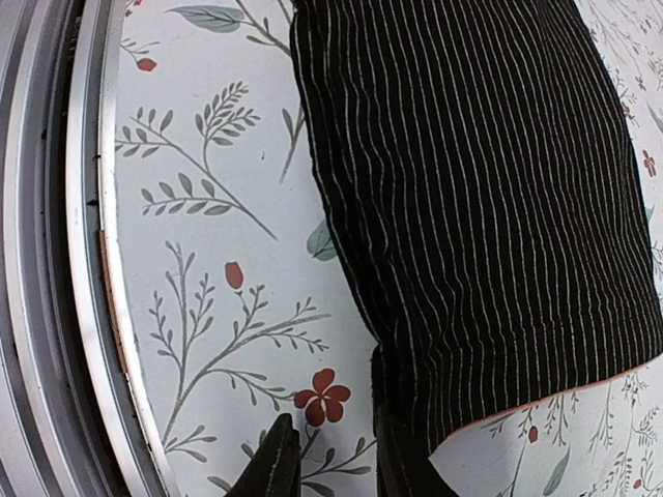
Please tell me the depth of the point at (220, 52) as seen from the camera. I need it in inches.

Its depth is about 4.5 in.

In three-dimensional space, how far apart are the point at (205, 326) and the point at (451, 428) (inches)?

Around 3.5 in, point to point.

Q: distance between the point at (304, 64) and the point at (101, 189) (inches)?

I get 3.9 in.

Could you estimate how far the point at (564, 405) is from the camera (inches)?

That's 4.9 in.

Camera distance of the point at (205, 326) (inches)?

Somewhere near 4.1 in.

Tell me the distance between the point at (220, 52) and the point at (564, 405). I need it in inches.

8.1 in

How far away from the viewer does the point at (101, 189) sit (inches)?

That's 5.0 in.

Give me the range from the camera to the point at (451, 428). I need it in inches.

4.2 in, roughly.

